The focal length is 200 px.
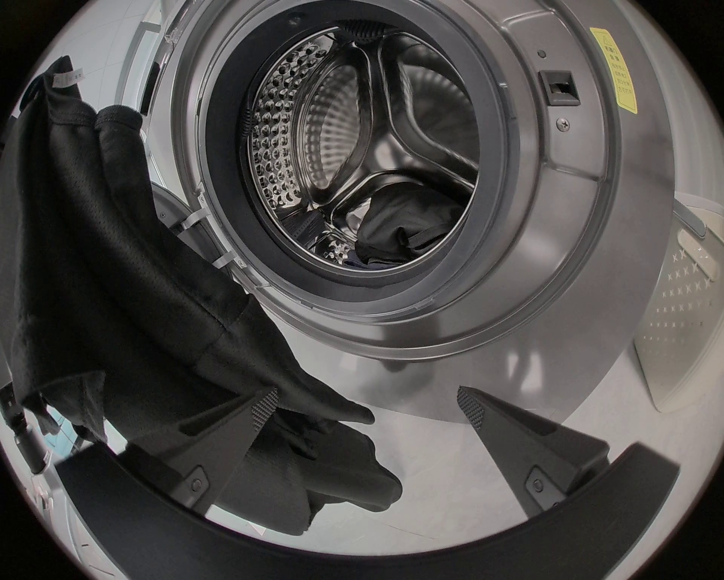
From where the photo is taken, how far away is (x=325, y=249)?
492 mm

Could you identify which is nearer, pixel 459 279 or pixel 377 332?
pixel 459 279

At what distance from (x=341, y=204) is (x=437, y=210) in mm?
311

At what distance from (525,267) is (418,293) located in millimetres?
90

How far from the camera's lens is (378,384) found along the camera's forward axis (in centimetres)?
32.0

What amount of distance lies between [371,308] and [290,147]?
1.484ft

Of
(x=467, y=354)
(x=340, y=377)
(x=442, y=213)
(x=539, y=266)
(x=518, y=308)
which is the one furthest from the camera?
(x=340, y=377)

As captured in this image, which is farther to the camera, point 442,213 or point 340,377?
point 340,377

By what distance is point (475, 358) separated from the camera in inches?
7.22

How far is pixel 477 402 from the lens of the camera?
0.08m

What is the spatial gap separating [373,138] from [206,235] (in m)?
0.35

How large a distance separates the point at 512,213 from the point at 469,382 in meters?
0.20

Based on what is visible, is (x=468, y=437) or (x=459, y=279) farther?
(x=468, y=437)

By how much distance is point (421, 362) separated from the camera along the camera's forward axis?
0.23 meters

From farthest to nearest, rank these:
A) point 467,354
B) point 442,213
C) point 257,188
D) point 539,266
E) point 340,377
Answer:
point 340,377 → point 257,188 → point 442,213 → point 467,354 → point 539,266

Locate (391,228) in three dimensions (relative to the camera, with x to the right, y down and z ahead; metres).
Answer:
(0.037, -0.076, 0.236)

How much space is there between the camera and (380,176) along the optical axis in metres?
0.38

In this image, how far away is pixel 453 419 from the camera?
30.8 cm

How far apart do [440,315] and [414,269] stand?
0.231ft

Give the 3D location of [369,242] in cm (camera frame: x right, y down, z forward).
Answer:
(1.0, -6.3, 26.4)

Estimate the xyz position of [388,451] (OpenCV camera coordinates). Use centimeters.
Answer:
(5.5, 32.9, 32.5)

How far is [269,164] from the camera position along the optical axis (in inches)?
14.51

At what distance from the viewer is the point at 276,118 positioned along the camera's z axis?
32.0 cm
